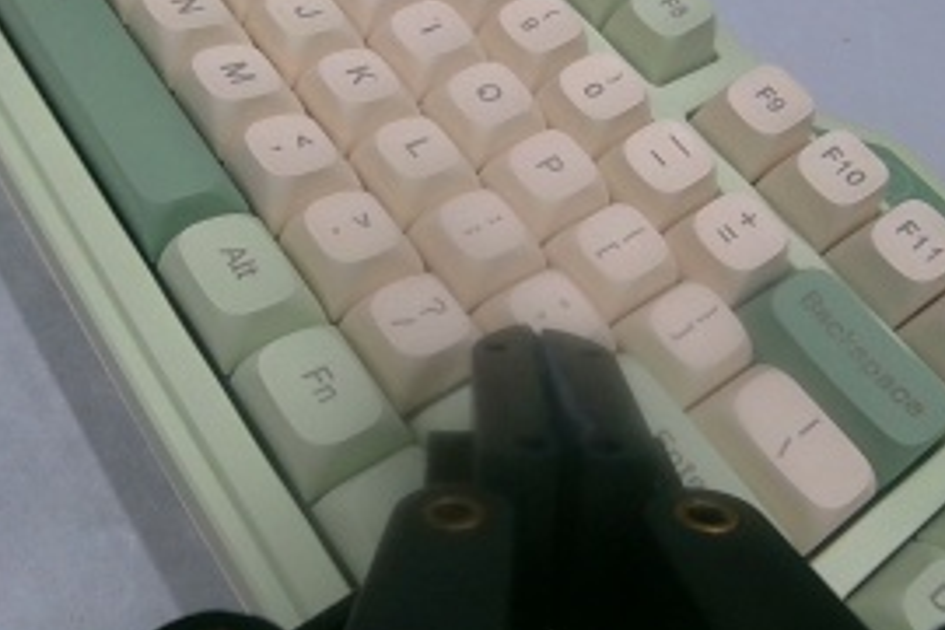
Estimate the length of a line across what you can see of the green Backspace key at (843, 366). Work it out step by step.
Actual size ≈ 3.5 cm
Edge pixels: (772, 288), (926, 456)
Size in pixels = sqrt((926 - 772)^2 + (456 - 288)^2) = 228 px
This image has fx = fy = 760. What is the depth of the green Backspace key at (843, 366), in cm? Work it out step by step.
Depth = focal length * actual size / size in pixels = 760 * 3.5 / 228 = 11.7 cm
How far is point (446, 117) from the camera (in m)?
0.137
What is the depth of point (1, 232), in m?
0.139
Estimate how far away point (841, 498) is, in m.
0.111
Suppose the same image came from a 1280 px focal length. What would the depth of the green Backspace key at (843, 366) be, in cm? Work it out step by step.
Depth = focal length * actual size / size in pixels = 1280 * 3.5 / 228 = 19.6 cm
